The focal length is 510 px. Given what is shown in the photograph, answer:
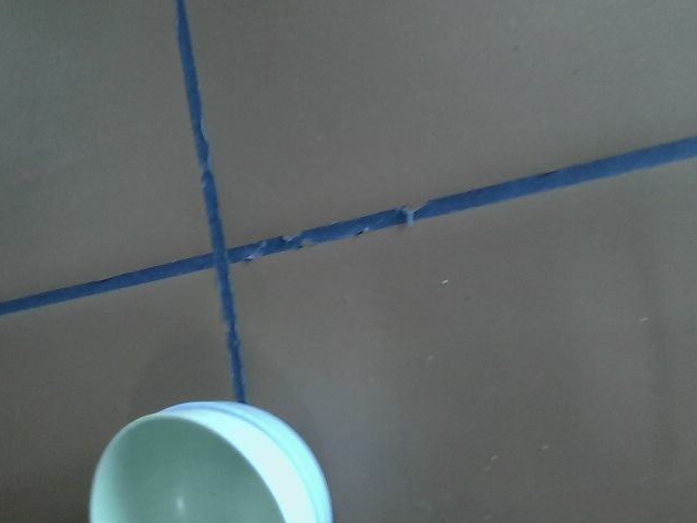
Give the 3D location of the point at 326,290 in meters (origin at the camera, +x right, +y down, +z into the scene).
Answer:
(-0.014, 0.018, 0.314)

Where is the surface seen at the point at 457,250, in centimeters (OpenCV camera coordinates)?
(6.2, -0.6, 29.0)

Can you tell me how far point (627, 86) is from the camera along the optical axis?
0.265 metres

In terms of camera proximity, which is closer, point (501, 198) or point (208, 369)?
point (501, 198)

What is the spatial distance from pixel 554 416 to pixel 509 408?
0.023m

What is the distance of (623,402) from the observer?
0.865ft

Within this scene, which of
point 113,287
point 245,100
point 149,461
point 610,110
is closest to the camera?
point 610,110

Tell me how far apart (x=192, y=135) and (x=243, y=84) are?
49mm

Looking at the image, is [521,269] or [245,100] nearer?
[521,269]

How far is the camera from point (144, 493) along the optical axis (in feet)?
0.987

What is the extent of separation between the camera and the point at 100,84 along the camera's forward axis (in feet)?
1.210

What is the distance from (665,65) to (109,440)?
41.4 cm

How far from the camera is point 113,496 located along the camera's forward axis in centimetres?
29.0

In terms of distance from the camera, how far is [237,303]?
33.2cm

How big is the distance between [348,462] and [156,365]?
0.480 ft

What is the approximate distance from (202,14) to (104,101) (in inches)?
3.73

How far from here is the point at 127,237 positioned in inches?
14.16

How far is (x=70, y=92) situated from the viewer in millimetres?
377

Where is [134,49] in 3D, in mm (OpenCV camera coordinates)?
(-150, -149, 360)

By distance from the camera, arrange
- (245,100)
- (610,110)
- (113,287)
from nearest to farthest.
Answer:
(610,110), (245,100), (113,287)

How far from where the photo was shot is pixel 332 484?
0.311 meters

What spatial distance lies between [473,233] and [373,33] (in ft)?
0.441

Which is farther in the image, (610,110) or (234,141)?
(234,141)
